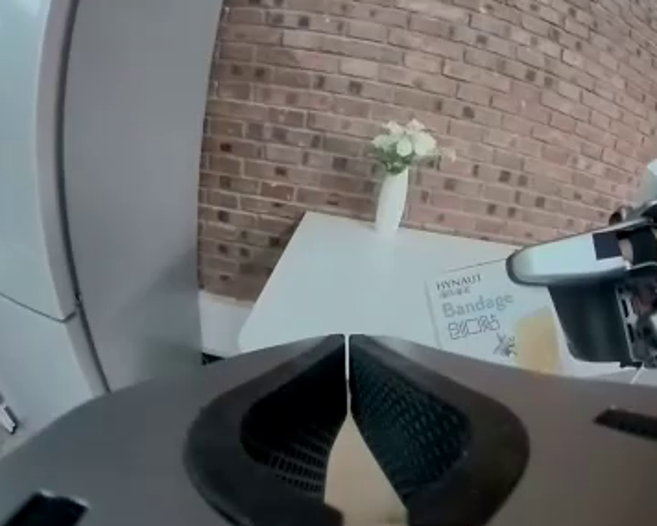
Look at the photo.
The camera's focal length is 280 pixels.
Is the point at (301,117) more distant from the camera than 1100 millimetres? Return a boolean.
False

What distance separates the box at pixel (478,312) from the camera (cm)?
17.4

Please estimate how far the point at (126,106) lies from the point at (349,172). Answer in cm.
62.8

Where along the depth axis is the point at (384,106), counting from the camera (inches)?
29.2

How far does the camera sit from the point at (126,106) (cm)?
40.7

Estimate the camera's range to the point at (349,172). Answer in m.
0.845

